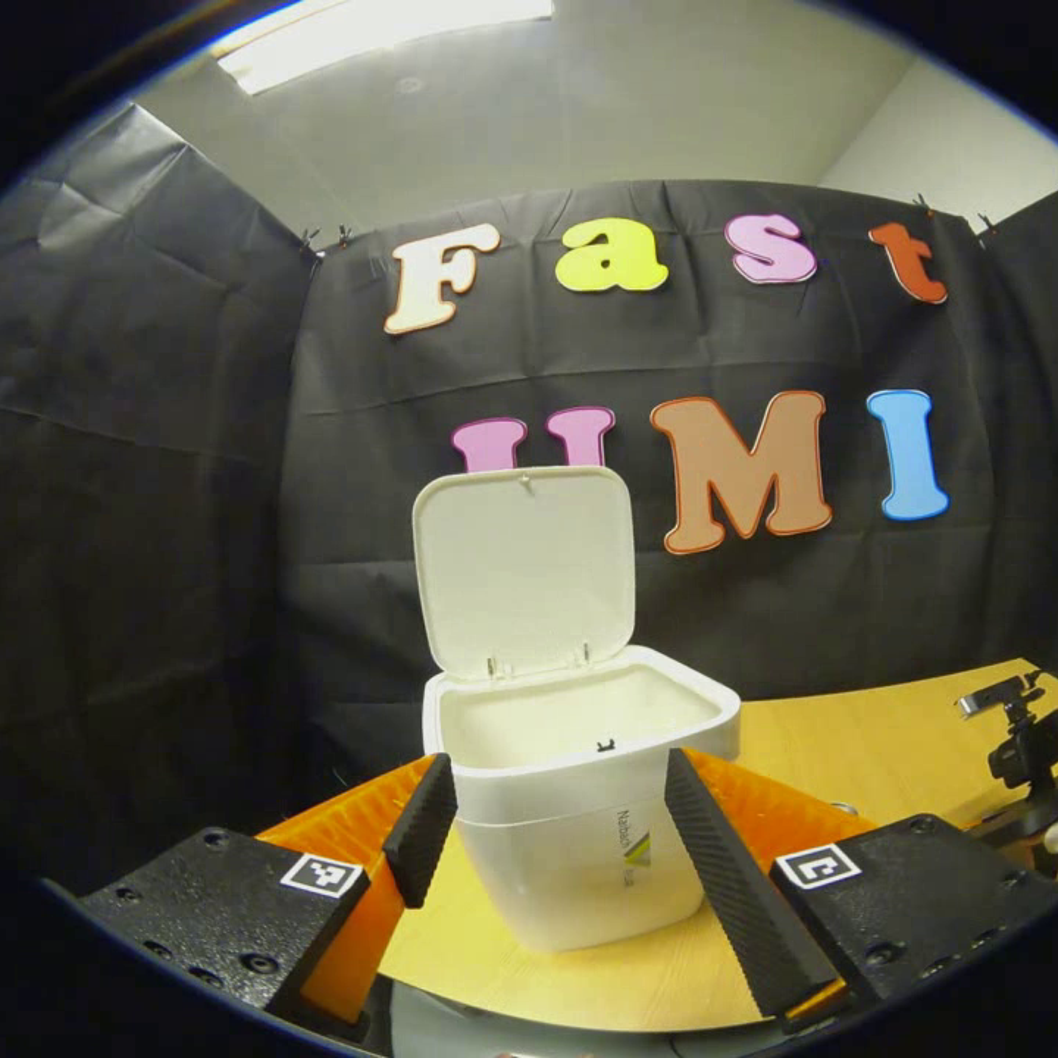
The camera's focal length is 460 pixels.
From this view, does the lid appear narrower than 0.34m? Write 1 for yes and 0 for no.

1

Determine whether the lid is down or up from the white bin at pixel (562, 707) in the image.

Up

